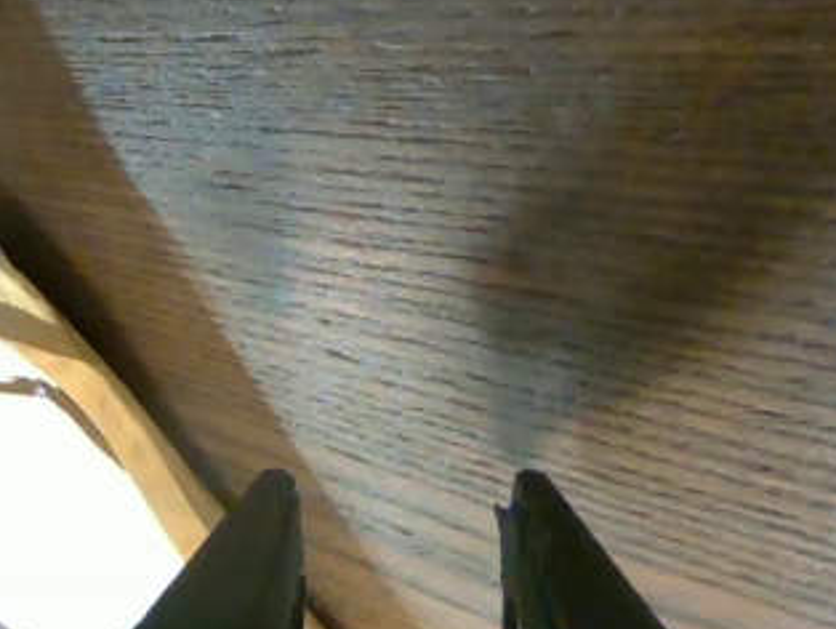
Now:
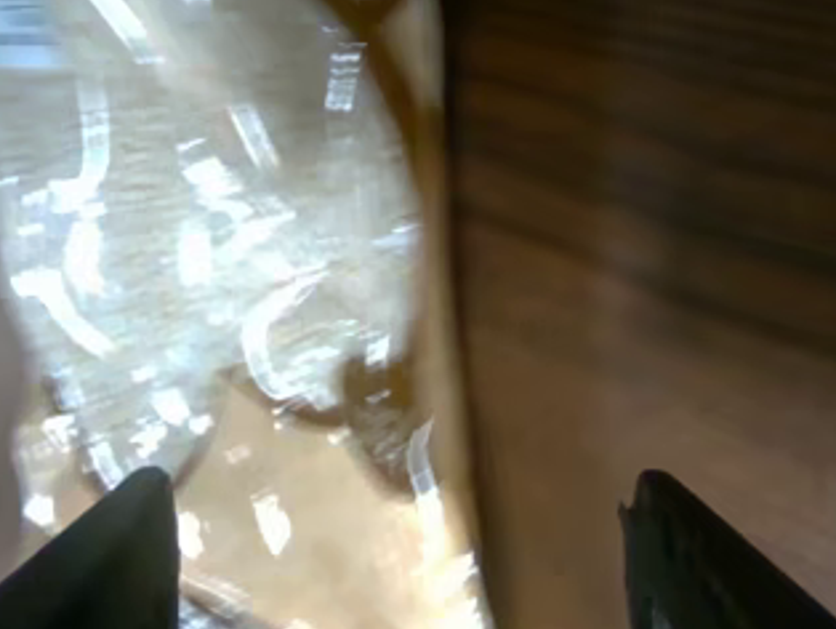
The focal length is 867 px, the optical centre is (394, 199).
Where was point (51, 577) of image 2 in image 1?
on the gripper
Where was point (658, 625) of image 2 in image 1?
on the gripper
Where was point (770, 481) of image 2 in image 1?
out of view
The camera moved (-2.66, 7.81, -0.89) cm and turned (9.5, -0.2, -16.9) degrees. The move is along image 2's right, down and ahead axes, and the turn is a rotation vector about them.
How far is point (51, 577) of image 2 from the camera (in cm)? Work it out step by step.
Same point in image 1: it moves with the camera, so can't triangulate
Depth ≈ 6.9 cm
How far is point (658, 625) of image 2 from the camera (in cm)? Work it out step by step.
Same point in image 1: it moves with the camera, so can't triangulate
Depth ≈ 8.2 cm
